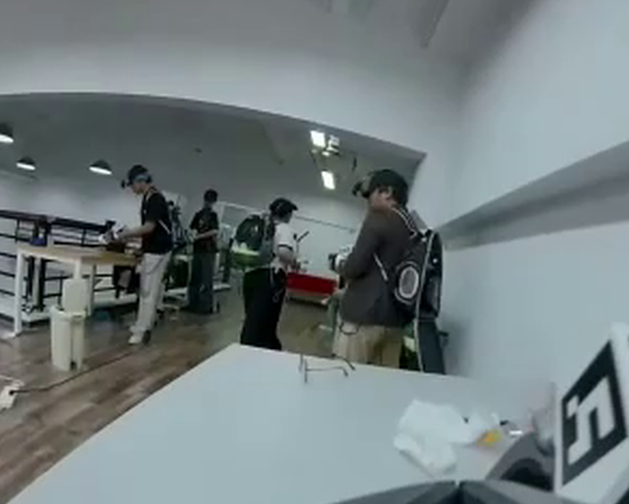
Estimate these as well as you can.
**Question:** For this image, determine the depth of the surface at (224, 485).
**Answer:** 29.5 cm

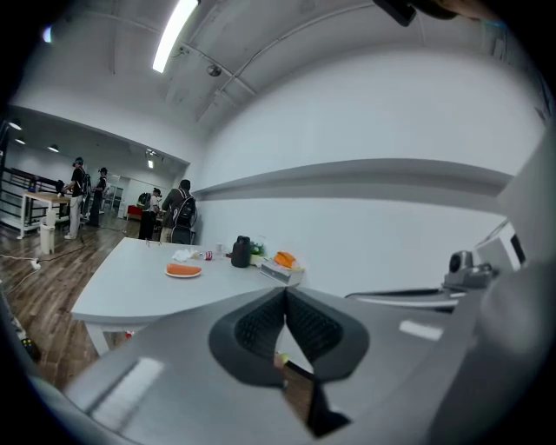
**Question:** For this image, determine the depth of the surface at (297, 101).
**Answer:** 93.3 cm

